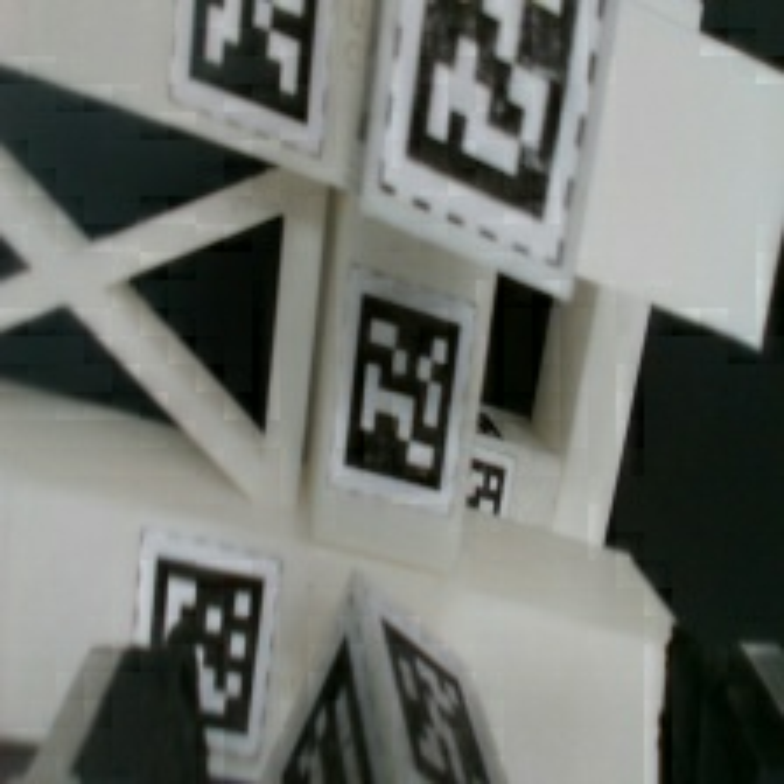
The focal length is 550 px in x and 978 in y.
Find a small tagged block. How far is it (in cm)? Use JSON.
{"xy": [215, 600], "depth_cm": 10.3}
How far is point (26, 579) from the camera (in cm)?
9.6
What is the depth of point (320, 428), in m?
0.104
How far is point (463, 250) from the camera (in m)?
0.071
